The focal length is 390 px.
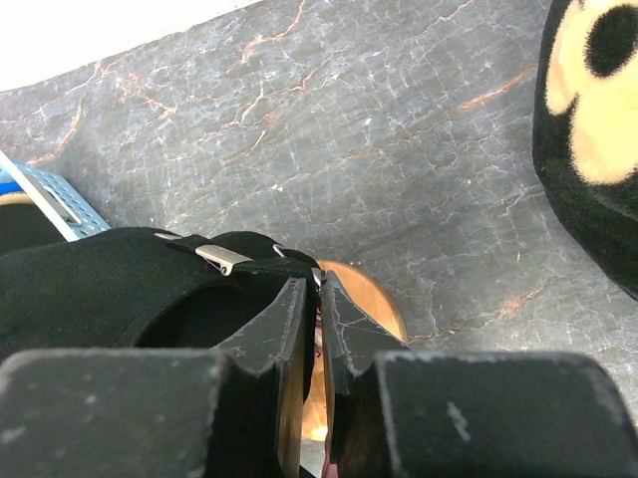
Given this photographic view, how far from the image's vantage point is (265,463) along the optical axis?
0.215 feet

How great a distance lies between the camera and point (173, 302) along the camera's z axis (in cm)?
19.2

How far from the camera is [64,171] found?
514 millimetres

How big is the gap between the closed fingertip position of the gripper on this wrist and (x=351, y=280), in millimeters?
194

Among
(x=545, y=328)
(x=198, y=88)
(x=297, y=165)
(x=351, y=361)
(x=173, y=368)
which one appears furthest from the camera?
(x=198, y=88)

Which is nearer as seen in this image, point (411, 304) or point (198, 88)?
point (411, 304)

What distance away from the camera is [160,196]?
44.6cm

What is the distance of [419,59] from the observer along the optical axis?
1.135ft

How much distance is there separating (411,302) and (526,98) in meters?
0.190

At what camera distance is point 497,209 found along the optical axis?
0.311 meters

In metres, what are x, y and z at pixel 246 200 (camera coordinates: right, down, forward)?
(-0.074, -0.041, 0.401)

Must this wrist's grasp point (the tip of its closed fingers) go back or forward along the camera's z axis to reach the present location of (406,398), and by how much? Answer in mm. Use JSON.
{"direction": "back", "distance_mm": 115}

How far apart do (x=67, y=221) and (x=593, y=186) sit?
44.3 cm

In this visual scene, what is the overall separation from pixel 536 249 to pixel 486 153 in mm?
86

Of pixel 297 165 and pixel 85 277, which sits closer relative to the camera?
pixel 85 277

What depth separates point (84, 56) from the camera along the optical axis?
0.506 m

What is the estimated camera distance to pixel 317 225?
369mm

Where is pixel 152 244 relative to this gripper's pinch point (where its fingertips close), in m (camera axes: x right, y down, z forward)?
(-0.091, -0.014, 0.067)

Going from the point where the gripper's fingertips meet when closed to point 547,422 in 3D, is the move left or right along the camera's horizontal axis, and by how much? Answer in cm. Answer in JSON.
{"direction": "right", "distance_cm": 2.0}

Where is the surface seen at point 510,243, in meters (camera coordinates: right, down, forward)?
(0.152, 0.003, 0.306)

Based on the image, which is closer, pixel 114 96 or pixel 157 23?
pixel 157 23

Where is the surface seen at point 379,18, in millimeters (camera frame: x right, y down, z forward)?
(57, -209, 363)

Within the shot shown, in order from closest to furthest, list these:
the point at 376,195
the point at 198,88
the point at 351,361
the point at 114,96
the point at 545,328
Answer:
the point at 351,361 < the point at 545,328 < the point at 376,195 < the point at 198,88 < the point at 114,96

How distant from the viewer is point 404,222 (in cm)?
33.9

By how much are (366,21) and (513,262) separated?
0.849 feet

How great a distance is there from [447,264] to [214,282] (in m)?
0.203

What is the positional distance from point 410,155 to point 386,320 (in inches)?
5.67
